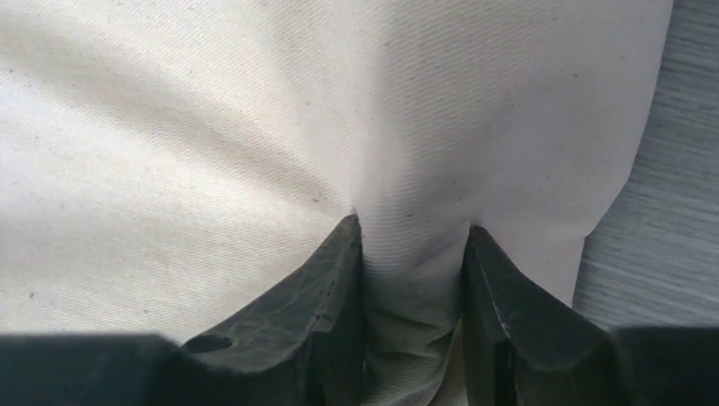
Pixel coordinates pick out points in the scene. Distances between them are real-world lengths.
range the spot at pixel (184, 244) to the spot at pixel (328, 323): 0.172 metres
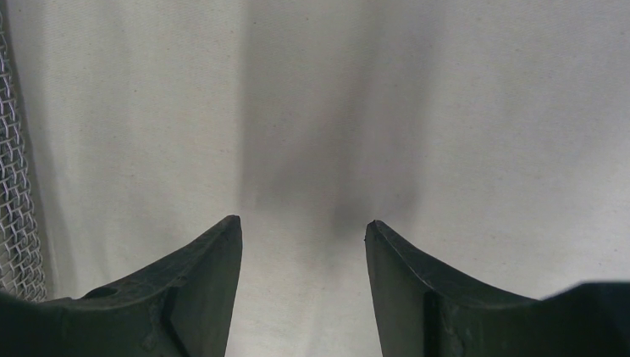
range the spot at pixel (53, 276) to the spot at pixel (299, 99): 0.161 metres
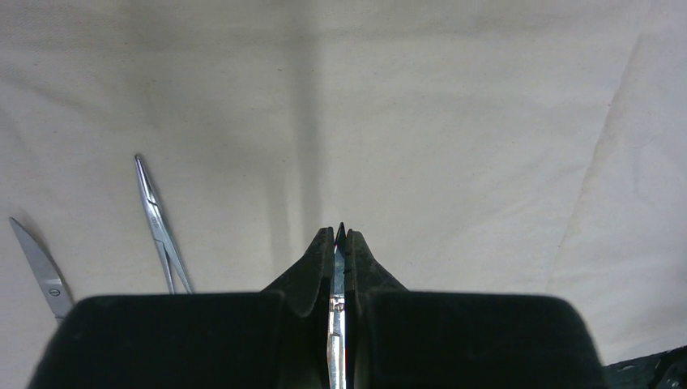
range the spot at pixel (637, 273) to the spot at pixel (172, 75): 0.363 metres
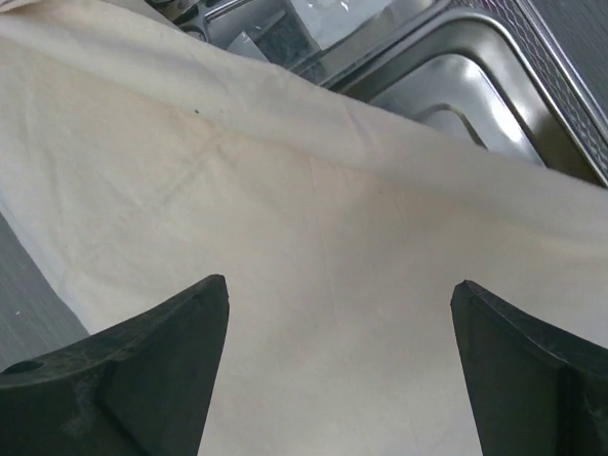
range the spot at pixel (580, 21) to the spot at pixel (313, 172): 0.199 metres
